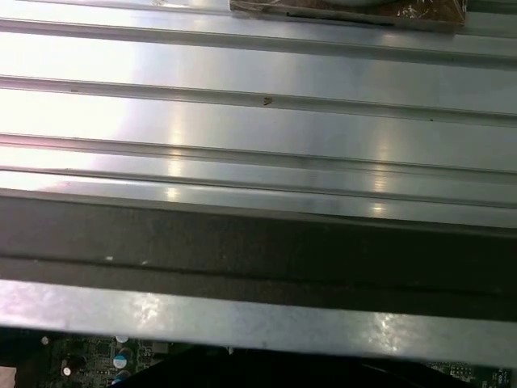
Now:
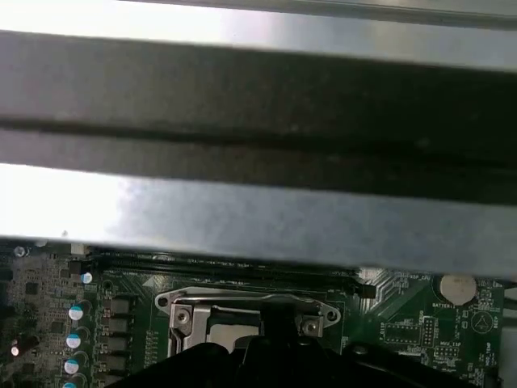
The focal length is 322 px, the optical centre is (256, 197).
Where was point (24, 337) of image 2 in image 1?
[73, 358]
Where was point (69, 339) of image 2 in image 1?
[115, 361]
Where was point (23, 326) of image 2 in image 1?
[71, 347]
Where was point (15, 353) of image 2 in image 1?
[68, 373]
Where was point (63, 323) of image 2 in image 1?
[108, 345]
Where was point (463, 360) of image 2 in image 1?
[477, 378]
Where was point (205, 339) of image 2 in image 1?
hidden
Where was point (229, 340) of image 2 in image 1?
hidden
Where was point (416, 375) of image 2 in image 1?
on the gripper
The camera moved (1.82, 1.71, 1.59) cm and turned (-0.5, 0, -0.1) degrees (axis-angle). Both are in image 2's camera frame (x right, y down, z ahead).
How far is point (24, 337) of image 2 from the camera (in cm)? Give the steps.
Same point in image 1: (73, 358)
Lens distortion: small
With the camera's turn undone = (73, 358) rotated by (0.5, 0, 0.1) degrees = (74, 354)
Parallax in x = 74 − 24 = 50 px
Pixels from centre = 74 − 256 = -182 px
Depth = (focal length × move right − pixels from centre × move ahead) ÷ parallax = (322 × 1.82 − (-182) × 1.59) ÷ 50 = (586.04 − (-289.38)) ÷ 50 = 875.42 ÷ 50 = 17.5 cm
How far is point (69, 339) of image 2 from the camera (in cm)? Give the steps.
Same point in image 1: (115, 361)
Lens distortion: small
With the camera's turn undone = (115, 361) rotated by (0.5, 0, 0.1) degrees = (115, 357)
Parallax in x = 115 − 69 = 46 px
Pixels from centre = 115 − 256 = -141 px
Depth = (focal length × move right − pixels from centre × move ahead) ÷ parallax = (322 × 1.82 − (-141) × 1.59) ÷ 46 = (586.04 − (-224.19)) ÷ 46 = 810.23 ÷ 46 = 17.6 cm
